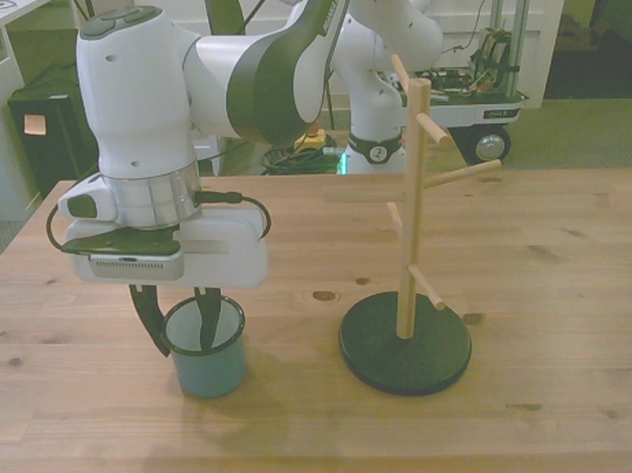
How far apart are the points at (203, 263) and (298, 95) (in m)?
0.183
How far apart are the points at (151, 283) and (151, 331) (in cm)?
5.4
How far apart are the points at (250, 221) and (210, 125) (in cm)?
9.7
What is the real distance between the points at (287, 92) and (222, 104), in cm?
6.1
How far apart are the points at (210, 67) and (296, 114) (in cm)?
8.8
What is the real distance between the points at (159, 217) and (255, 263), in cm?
9.8
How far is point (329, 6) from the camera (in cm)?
51.7
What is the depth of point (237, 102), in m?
0.457
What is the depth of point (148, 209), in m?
0.463
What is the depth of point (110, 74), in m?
0.413
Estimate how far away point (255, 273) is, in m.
0.503
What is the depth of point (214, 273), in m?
0.511
